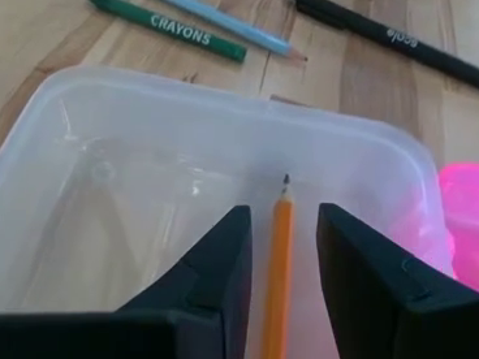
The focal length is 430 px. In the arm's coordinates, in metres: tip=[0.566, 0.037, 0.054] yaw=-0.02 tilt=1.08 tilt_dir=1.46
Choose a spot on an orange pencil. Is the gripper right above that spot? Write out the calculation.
Orange pencil: pixel (273, 355)
Where the gripper would land: (247, 292)
Offset right in the image ≈ 0.007 m
Offset up in the image ≈ -0.020 m
Image right, in the arm's axes = (cos(yaw), sin(yaw)) = (cos(-0.02), sin(-0.02)) = (1.000, -0.020)
Image up, in the arm's axes = (-sin(yaw), cos(yaw)) = (0.020, 1.000)
Move = offset right × image right + offset up × image up = 0.007 × (1.000, -0.020) + (-0.020) × (0.020, 1.000) = (0.007, -0.020) m
New position = tip + move = (0.566, 0.037) + (0.007, -0.020) = (0.573, 0.017) m
Length of the move = √(0.007² + (-0.020)²) = 0.021 m
Lined up (within 0.02 m)? 0.021 ≥ 0.02, so no
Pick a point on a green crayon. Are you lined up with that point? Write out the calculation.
Green crayon: pixel (108, 4)
Where the gripper would land: (247, 292)
Offset right in the image ≈ -0.073 m
Offset up in the image ≈ 0.137 m
Image right, in the arm's axes = (cos(yaw), sin(yaw)) = (cos(-0.02), sin(-0.02)) = (1.000, -0.020)
Image up, in the arm's axes = (-sin(yaw), cos(yaw)) = (0.020, 1.000)
Move = offset right × image right + offset up × image up = -0.073 × (1.000, -0.020) + 0.137 × (0.020, 1.000) = (-0.070, 0.138) m
New position = tip + move = (0.566, 0.037) + (-0.070, 0.138) = (0.496, 0.175) m
Length of the move = √((-0.070)² + 0.138²) = 0.155 m
Lined up (within 0.02 m)? 0.155 ≥ 0.02, so no
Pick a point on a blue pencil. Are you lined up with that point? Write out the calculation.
Blue pencil: pixel (218, 16)
Where the gripper would land: (247, 292)
Offset right in the image ≈ -0.018 m
Offset up in the image ≈ 0.144 m
Image right, in the arm's axes = (cos(yaw), sin(yaw)) = (cos(-0.02), sin(-0.02)) = (1.000, -0.020)
Image up, in the arm's axes = (-sin(yaw), cos(yaw)) = (0.020, 1.000)
Move = offset right × image right + offset up × image up = -0.018 × (1.000, -0.020) + 0.144 × (0.020, 1.000) = (-0.015, 0.144) m
New position = tip + move = (0.566, 0.037) + (-0.015, 0.144) = (0.551, 0.181) m
Length of the move = √((-0.015)² + 0.144²) = 0.145 m
Lined up (within 0.02 m)? 0.145 ≥ 0.02, so no
